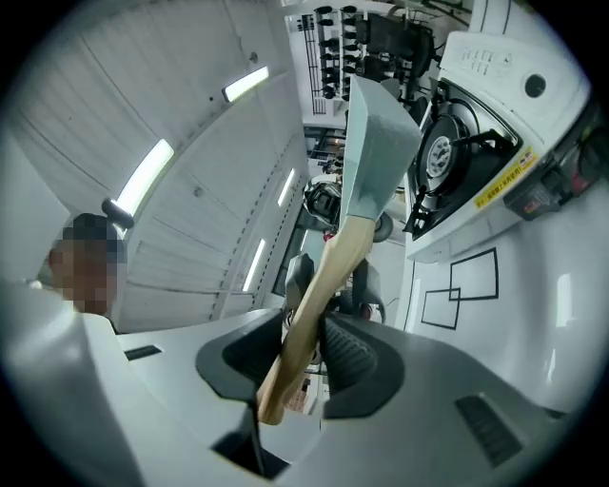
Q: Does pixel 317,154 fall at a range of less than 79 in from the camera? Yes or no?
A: No.
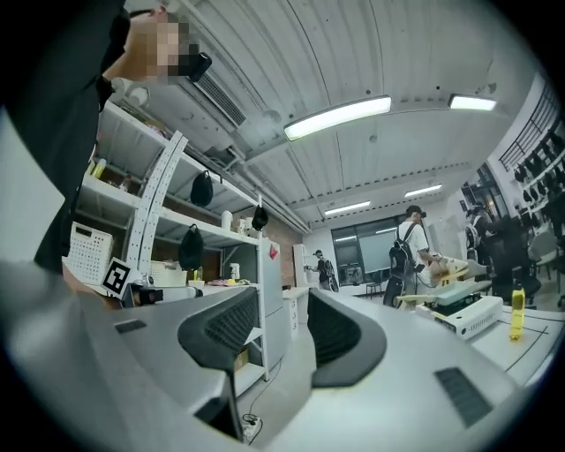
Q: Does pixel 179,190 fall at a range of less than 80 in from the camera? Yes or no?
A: Yes.
